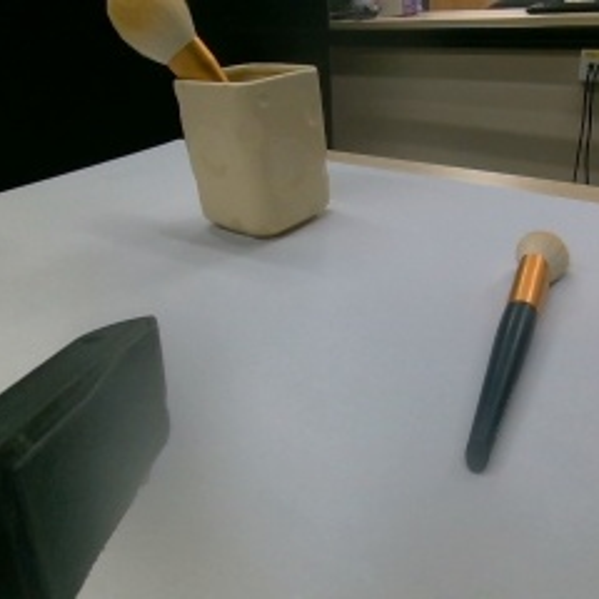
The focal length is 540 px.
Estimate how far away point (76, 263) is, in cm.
37.7
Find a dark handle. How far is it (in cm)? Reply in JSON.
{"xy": [520, 315], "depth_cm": 25.9}
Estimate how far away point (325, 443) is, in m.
0.215
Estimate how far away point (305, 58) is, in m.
1.341
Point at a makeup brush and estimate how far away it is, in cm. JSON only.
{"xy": [146, 31], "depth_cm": 34.1}
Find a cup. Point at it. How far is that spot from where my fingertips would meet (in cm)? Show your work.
Where the fingertips would meet: at (421, 330), depth: about 11.2 cm
Cup: at (253, 118), depth: about 34.8 cm
Forward = object depth - fingertip depth = 34.8 - 11.2 = 23.6 cm
Right of the fingertips: about -8.9 cm
Down from the fingertips: about -12.2 cm
Straight-line distance = sqrt(forward^2 + right^2 + down^2) = sqrt(23.6^2 + (-8.9)^2 + (-12.2)^2) = 28.0 cm
